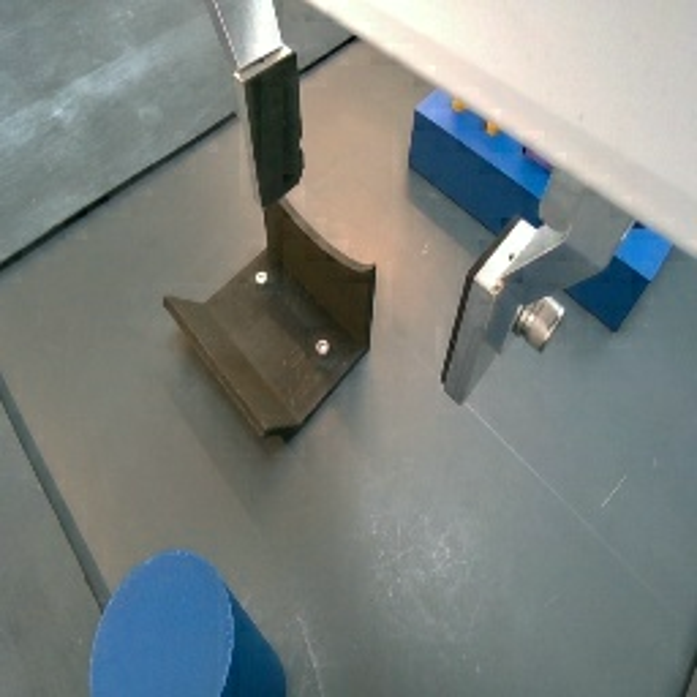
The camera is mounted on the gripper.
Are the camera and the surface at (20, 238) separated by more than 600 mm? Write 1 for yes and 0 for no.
0
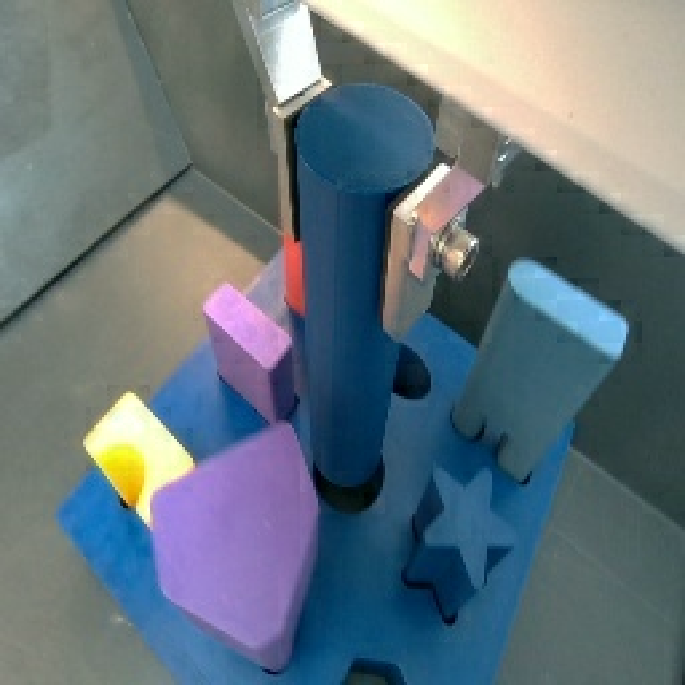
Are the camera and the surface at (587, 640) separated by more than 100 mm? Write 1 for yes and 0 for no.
1
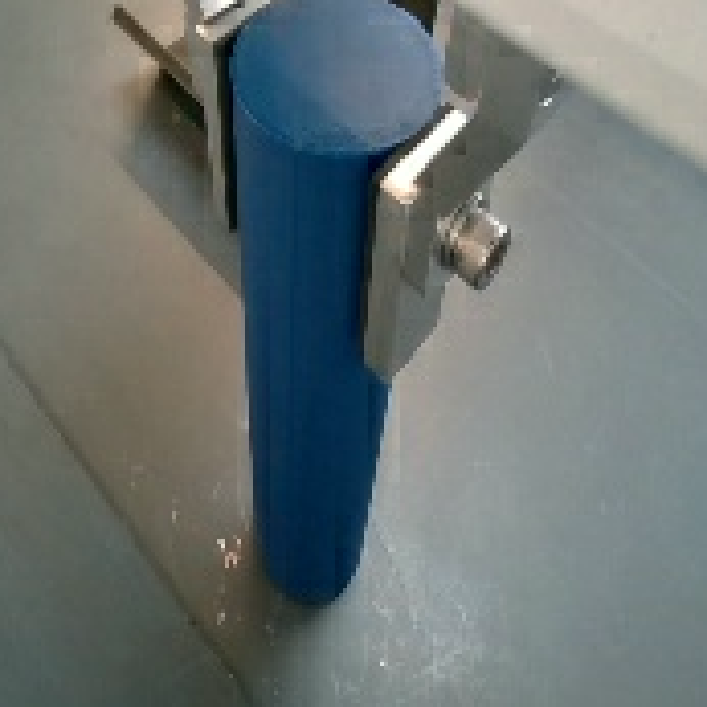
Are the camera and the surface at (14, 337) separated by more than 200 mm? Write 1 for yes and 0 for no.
1
